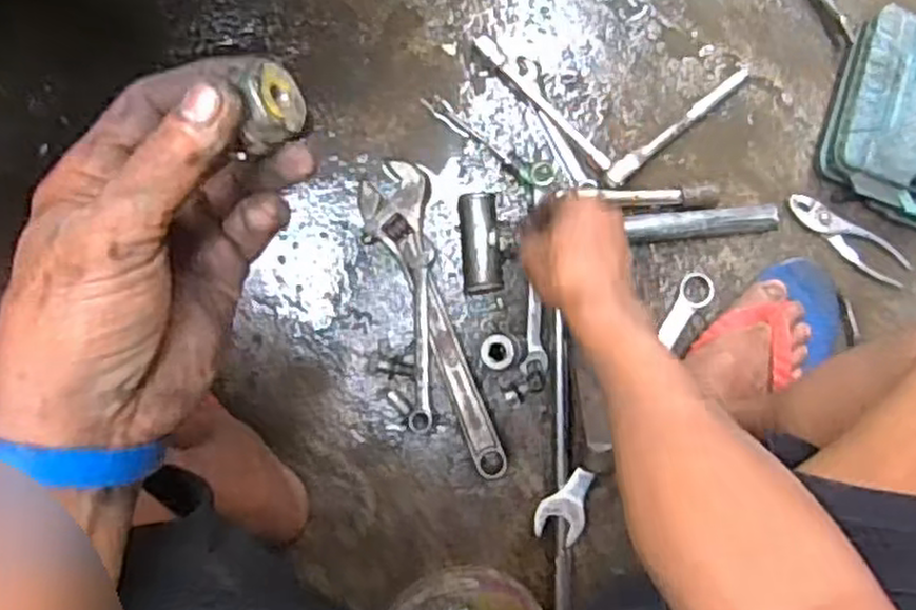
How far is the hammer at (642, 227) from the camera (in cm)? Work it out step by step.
Opposite edges: (460, 223), (780, 223)
True size across the view ≈ 30.7 cm
Size in the image = 780 - 460 = 320 px
Focal length ≈ 800 px
Depth = focal length * true size / size in the image = 800 * 30.7 / 320 = 76.8 cm
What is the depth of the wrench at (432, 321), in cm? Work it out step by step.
Opposite edges: (396, 162), (484, 479)
True size across the view ≈ 30.2 cm
Size in the image = sqrt((484 - 396)^2 + (479 - 162)^2) = 329 px
Depth = focal length * true size / size in the image = 800 * 30.2 / 329 = 73.4 cm
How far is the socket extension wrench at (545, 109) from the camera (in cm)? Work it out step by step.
Opposite edges: (473, 36), (605, 171)
True size across the view ≈ 18.1 cm
Size in the image = sqrt((605 - 473)^2 + (171 - 36)^2) = 189 px
Depth = focal length * true size / size in the image = 800 * 18.1 / 189 = 76.6 cm
